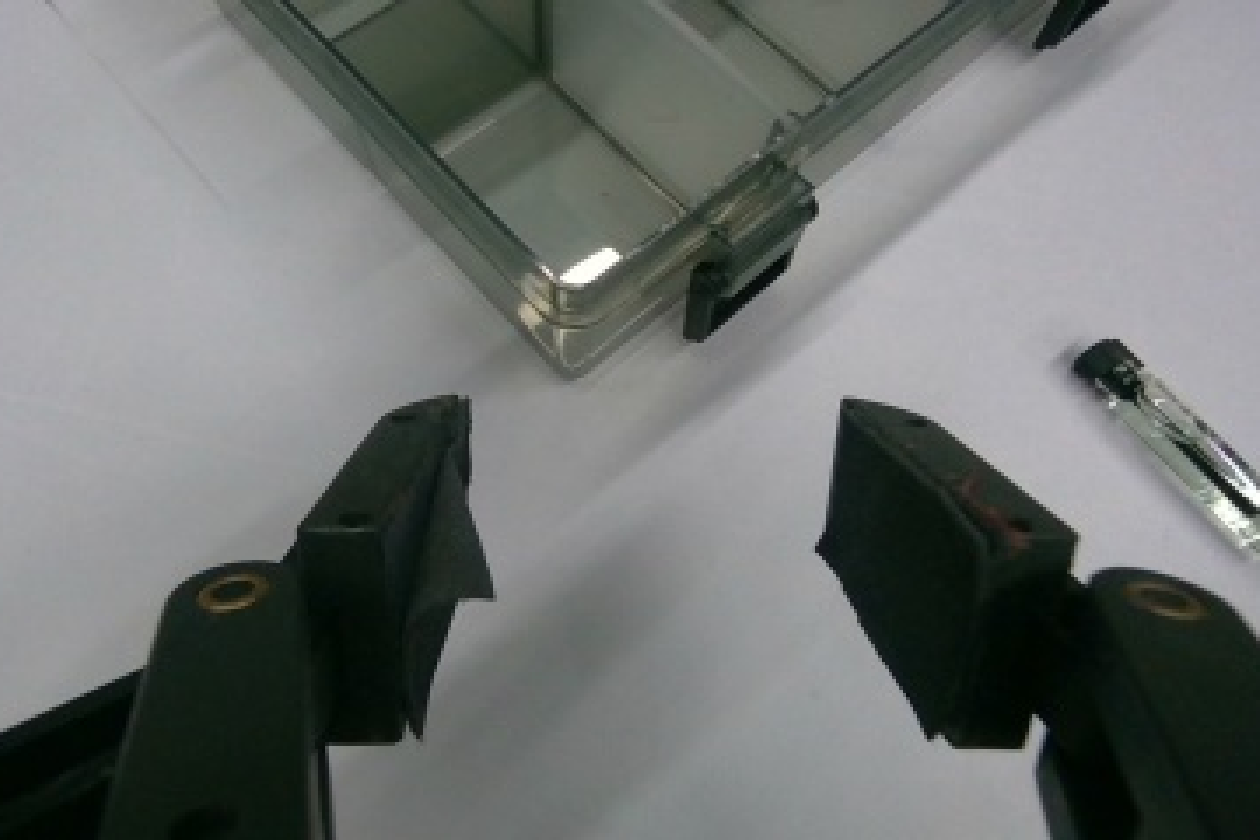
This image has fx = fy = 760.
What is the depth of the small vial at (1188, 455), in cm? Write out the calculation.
Actual size ≈ 1.2 cm
Opposite edges: (1172, 473), (1213, 430)
Size in pixels = √((1213 - 1172)² + (473 - 430)²) = 59 px
Depth = focal length · actual size / size in pixels = 760 · 1.2 / 59 = 15.5 cm
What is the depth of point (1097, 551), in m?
0.148
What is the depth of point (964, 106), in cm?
18.0
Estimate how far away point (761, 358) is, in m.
0.157
